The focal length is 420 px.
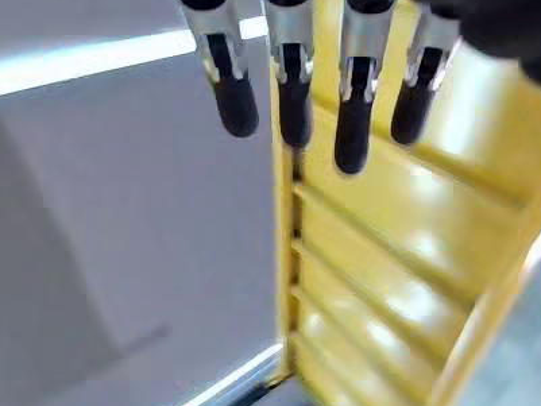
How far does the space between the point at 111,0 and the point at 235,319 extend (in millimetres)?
1027

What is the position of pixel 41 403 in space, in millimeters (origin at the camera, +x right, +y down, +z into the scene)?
(-563, 499, 1100)

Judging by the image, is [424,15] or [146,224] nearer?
[424,15]

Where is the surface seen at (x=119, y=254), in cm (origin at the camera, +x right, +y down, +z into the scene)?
(-35.5, 12.3, 104.2)

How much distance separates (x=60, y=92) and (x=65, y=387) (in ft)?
2.494

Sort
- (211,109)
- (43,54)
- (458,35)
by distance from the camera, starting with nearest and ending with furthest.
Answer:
(458,35) → (43,54) → (211,109)

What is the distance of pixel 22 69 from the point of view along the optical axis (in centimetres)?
74.6

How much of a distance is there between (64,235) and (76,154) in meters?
0.184

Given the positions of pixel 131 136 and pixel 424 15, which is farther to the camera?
pixel 131 136

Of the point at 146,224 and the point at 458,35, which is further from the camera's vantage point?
the point at 146,224

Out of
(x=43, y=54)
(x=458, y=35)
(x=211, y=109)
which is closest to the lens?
(x=458, y=35)

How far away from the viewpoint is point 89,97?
2.726 feet

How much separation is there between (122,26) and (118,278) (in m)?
0.581

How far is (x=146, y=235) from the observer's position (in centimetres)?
106.2

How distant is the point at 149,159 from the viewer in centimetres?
97.0

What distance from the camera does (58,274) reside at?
3.173ft

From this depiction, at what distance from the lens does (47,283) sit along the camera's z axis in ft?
3.158

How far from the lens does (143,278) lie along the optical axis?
1.122 m

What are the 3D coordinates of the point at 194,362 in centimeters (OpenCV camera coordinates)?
(-24.4, 52.5, 141.0)

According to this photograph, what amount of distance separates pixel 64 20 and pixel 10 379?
0.795 m

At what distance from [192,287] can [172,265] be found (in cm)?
12.4

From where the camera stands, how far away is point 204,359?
4.710ft

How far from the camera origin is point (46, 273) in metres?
0.950
